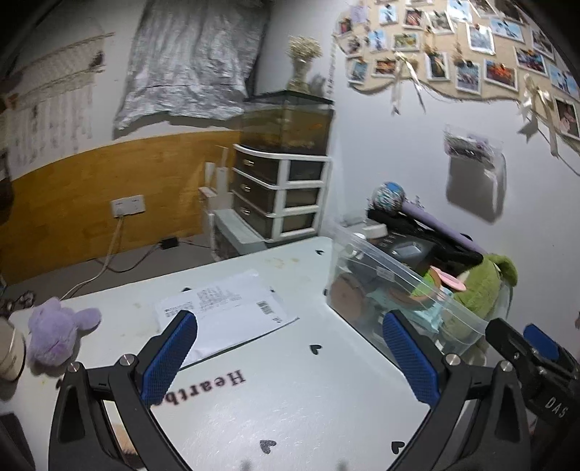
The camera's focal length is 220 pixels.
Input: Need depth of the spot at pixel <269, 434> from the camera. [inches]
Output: The camera is 9.7in from the spot at pixel <269, 434>.
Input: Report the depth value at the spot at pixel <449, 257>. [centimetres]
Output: Looks like 34.0cm.
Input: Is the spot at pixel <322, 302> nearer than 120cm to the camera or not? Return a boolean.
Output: True
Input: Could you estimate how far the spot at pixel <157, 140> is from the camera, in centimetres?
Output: Looks like 78.9cm.
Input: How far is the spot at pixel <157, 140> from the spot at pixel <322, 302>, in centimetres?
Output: About 94.9cm.
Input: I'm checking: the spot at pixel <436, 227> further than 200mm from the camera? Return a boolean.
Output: True
